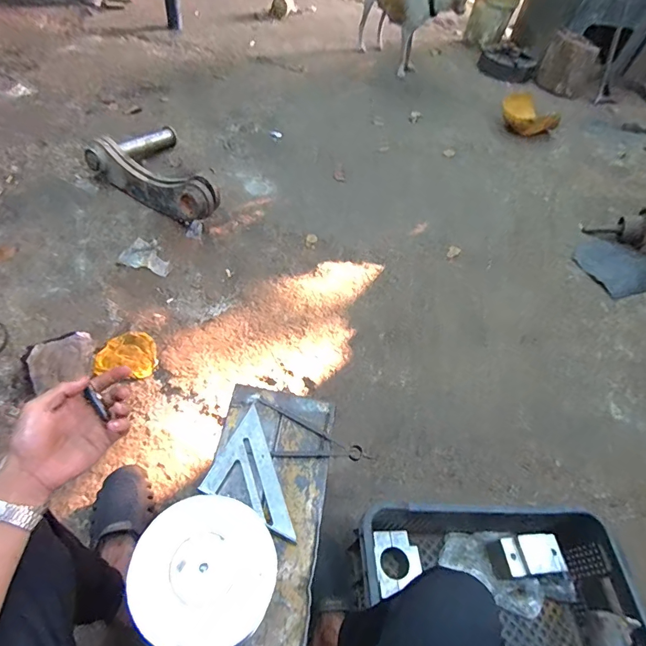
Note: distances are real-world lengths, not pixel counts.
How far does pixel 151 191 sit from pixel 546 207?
5.274 feet

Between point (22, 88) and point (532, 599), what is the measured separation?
268.4cm

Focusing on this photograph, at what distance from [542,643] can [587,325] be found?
39.46 inches

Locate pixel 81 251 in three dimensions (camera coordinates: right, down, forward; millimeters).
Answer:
(-788, -229, 1330)

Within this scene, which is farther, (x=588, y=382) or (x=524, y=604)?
(x=588, y=382)

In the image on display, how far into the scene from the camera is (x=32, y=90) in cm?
194.8

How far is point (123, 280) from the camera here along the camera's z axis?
1.315 metres

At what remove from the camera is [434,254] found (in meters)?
1.591

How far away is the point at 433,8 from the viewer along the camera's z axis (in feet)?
7.517

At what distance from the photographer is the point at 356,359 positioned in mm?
1242

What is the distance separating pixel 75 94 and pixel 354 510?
2071mm

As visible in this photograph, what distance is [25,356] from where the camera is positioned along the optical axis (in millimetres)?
1061

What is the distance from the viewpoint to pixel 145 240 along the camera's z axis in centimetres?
140.4

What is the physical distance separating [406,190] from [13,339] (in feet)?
5.100

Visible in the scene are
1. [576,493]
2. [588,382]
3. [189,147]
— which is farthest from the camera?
[189,147]

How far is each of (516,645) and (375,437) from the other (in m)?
0.513

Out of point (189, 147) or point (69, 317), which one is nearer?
point (69, 317)

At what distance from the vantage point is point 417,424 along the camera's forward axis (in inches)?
44.59

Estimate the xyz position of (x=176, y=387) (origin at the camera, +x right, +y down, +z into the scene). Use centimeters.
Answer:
(-39.9, 17.8, 110.4)

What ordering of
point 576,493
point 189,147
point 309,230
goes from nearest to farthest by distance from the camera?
point 576,493
point 309,230
point 189,147

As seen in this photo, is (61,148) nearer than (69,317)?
No

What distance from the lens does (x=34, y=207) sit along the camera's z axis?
142.4cm

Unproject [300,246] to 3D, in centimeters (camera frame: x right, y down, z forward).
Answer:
(-8.6, -27.5, 152.9)
